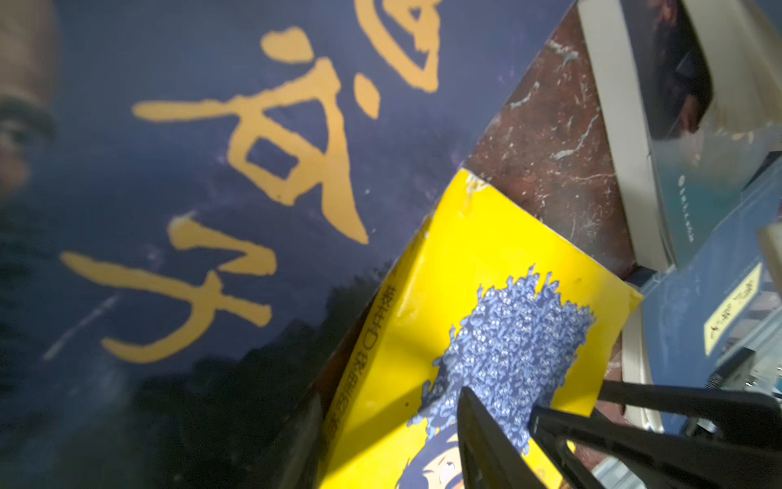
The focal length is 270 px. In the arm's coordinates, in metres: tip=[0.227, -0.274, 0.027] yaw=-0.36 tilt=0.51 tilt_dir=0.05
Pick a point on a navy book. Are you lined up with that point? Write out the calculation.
Navy book: pixel (401, 148)
Spot straight below the gripper: (390, 398)
Error right in the image ≈ 0.000 m
Error up in the image ≈ 0.077 m
Image right, in the arm's axes = (cos(yaw), sin(yaw)) = (cos(-0.36), sin(-0.36)) = (0.936, -0.352)
Image up, in the arm's axes = (-sin(yaw), cos(yaw)) = (0.352, 0.936)
Move = error right × image right + error up × image up = 0.000 × (0.936, -0.352) + 0.077 × (0.352, 0.936) = (0.027, 0.072) m
Goal = tip + move = (0.227, -0.274) + (0.027, 0.072) = (0.254, -0.202) m
Distance to move = √(0.027² + 0.072²) = 0.077 m
Lined up (within 0.02 m)? 0.077 ≥ 0.02, so no
